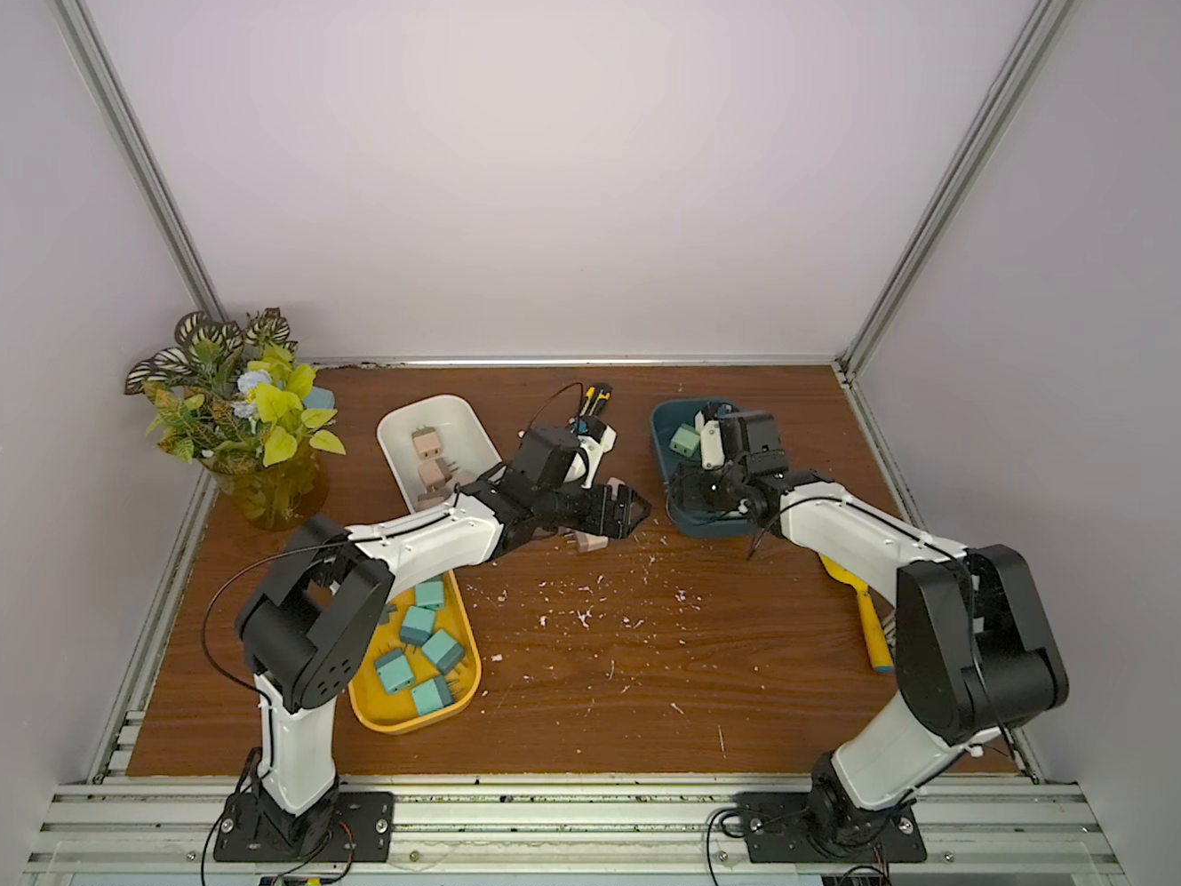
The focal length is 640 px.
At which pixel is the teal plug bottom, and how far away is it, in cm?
(443, 651), 85.6 cm
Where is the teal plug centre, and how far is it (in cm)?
(418, 624), 88.7 cm
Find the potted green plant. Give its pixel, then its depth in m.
(239, 401), 0.848 m
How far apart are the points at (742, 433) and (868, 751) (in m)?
0.336
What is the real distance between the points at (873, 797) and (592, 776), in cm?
31.3
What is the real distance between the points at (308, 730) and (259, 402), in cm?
41.9
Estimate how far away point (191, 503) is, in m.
1.103
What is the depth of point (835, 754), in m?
0.658
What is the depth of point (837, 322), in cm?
116.8
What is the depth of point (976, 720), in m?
0.462
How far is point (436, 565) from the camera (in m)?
0.595
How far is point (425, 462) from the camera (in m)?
1.073
